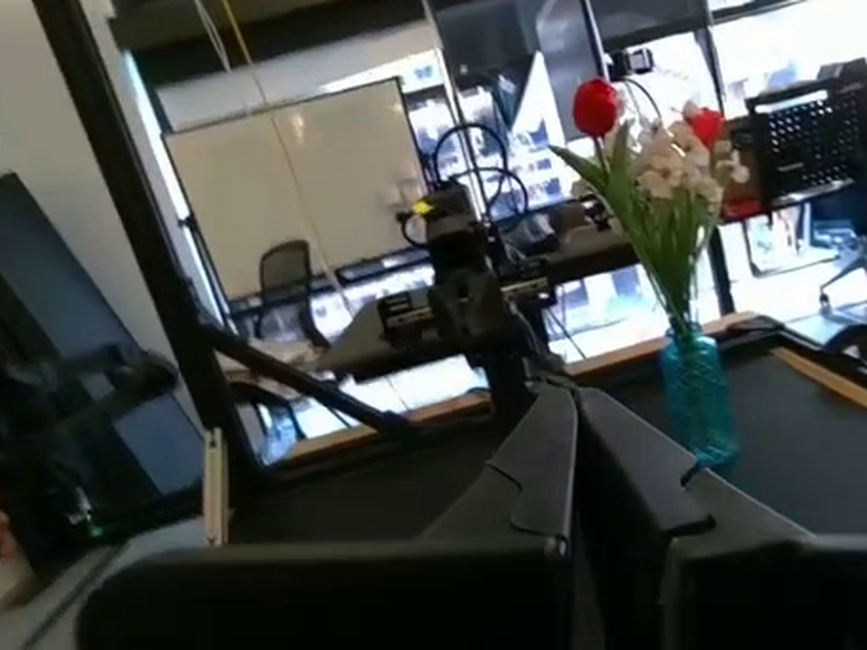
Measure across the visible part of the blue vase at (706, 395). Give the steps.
True span ≈ 5.4 cm
Opposite edges: (670, 403), (728, 391)
Span in pixels = sqrt((728 - 670)^2 + (403 - 391)^2) = 59 px
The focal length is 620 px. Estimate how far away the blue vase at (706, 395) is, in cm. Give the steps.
Depth = focal length * true span / span in pixels = 620 * 5.4 / 59 = 56.7 cm
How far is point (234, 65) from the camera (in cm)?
331.0
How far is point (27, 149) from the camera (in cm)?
301.9
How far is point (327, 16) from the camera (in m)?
3.329
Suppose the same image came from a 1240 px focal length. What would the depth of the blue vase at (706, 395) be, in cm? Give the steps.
Depth = focal length * true span / span in pixels = 1240 * 5.4 / 59 = 113.5 cm
